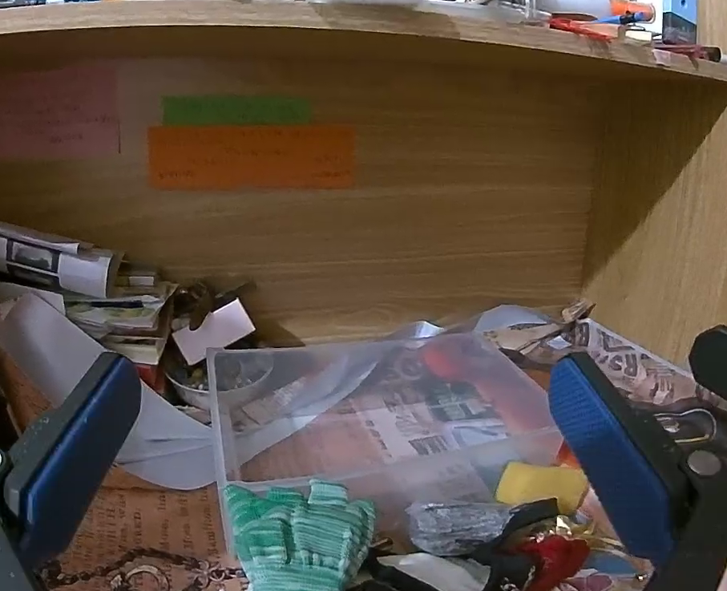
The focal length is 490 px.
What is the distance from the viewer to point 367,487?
0.295 m

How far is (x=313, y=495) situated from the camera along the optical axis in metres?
0.264

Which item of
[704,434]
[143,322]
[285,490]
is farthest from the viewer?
[704,434]

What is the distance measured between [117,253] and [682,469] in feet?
1.543

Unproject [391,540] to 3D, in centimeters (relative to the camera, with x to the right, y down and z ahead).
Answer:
(2.1, 17.3, 31.6)

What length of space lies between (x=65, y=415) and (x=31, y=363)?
0.979 feet

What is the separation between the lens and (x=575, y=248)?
60.4 cm

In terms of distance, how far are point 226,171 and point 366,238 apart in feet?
0.534

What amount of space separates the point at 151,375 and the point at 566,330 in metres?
0.511

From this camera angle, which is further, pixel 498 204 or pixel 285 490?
pixel 498 204

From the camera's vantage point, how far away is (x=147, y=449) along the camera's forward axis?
371 millimetres

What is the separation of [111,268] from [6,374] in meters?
0.123

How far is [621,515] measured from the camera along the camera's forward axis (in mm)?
78

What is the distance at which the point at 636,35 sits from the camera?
298 millimetres

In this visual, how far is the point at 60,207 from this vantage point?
41.9 cm

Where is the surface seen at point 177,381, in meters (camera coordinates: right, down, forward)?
(-0.168, 0.083, 0.425)

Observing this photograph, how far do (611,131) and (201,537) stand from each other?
23.50 inches

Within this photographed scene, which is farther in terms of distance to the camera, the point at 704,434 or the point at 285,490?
the point at 704,434

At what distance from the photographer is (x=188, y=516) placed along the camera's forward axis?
32.7 cm

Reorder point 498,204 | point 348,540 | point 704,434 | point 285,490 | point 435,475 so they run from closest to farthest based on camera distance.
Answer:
point 348,540 → point 285,490 → point 435,475 → point 704,434 → point 498,204

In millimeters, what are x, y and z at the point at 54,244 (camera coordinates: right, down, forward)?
(-230, -30, 314)

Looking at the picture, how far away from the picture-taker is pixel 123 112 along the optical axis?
1.325 ft

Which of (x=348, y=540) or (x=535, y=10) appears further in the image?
(x=535, y=10)
